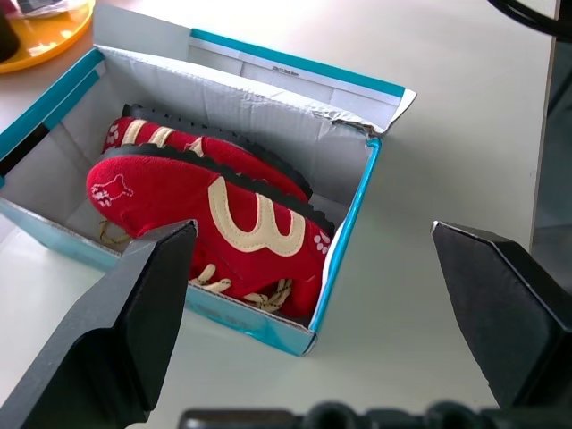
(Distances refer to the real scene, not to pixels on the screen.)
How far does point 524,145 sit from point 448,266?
0.292m

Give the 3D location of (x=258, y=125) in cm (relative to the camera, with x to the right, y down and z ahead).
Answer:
(-1.8, -6.0, 23.5)

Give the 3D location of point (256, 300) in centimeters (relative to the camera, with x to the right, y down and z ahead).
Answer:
(-1.7, 4.9, 20.4)

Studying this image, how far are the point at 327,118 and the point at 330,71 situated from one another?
65 mm

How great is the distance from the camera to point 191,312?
0.240 meters

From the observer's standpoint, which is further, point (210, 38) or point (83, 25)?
point (83, 25)

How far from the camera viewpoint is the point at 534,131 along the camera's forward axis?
32.7cm

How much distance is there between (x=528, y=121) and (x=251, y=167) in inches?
11.25

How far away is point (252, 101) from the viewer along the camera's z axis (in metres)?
0.225

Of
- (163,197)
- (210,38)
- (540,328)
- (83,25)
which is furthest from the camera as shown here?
(83,25)

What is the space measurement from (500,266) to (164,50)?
27.6 cm

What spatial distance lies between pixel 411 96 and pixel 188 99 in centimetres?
15.3

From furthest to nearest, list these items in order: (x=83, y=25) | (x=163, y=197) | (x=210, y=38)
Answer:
1. (x=83, y=25)
2. (x=210, y=38)
3. (x=163, y=197)

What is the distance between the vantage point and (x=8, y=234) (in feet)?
0.864

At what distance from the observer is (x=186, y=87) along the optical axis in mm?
235

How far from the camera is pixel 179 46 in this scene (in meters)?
0.271

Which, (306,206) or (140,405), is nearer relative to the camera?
(140,405)

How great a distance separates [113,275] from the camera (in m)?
0.070

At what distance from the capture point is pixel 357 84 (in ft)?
0.835

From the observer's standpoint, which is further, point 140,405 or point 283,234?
point 283,234

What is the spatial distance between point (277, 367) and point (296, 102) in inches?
6.62

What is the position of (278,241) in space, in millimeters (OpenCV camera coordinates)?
(-4, 14, 197)

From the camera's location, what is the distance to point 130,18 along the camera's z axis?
250 mm
